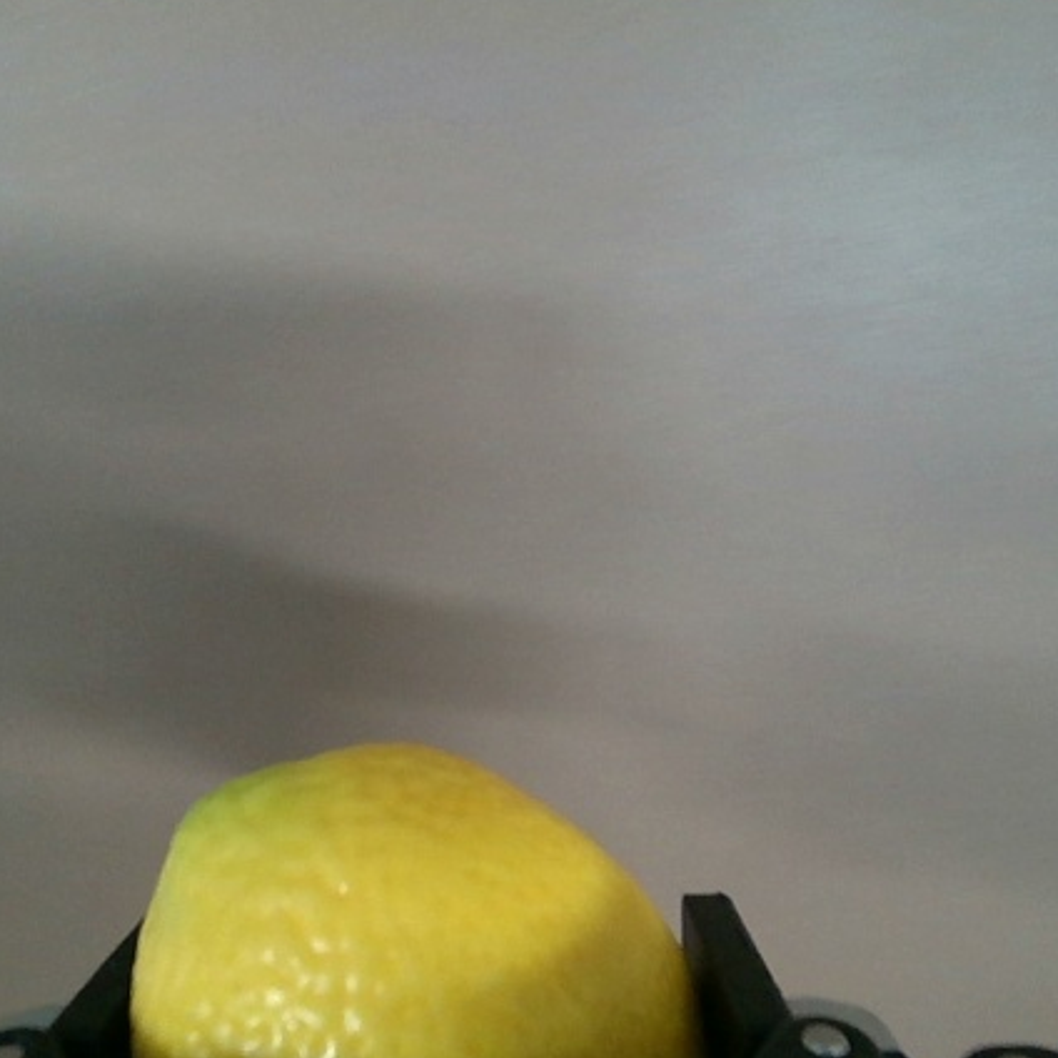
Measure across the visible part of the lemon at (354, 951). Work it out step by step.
Actual size ≈ 7.4 cm
Opposite edges: (138, 951), (679, 951)
Size in the image = 679 − 138 = 541 px
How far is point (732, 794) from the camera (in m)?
0.262
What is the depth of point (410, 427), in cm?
23.9
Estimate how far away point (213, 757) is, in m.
0.267
